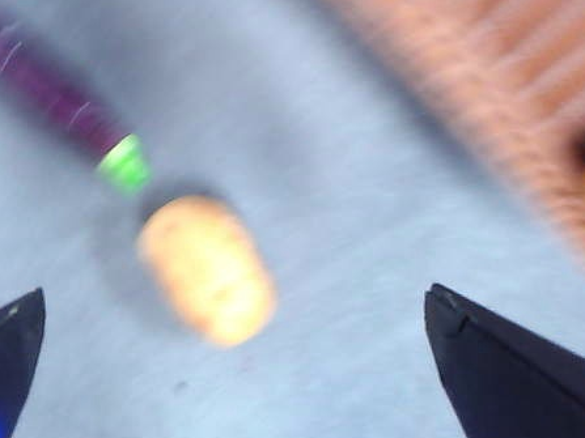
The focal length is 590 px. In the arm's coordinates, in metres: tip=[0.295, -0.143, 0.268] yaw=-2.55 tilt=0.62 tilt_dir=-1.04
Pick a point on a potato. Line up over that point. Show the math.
Potato: pixel (198, 251)
Spot straight below the gripper: (223, 330)
Error right in the picture ≈ -0.014 m
Error up in the picture ≈ 0.044 m
Picture right, in the arm's axes = (cos(yaw), sin(yaw)) = (cos(-2.55), sin(-2.55)) = (-0.830, -0.558)
Picture up, in the arm's axes = (-sin(yaw), cos(yaw)) = (0.558, -0.830)
Move = error right × picture right + error up × picture up = -0.014 × (-0.830, -0.558) + 0.044 × (0.558, -0.830) = (0.036, -0.029) m
New position = tip + move = (0.295, -0.143) + (0.036, -0.029) = (0.331, -0.172) m
Distance to move = √(0.036² + (-0.029)²) = 0.046 m
Lined up before moving (within 0.02 m)? 0.046 ≥ 0.02, so no
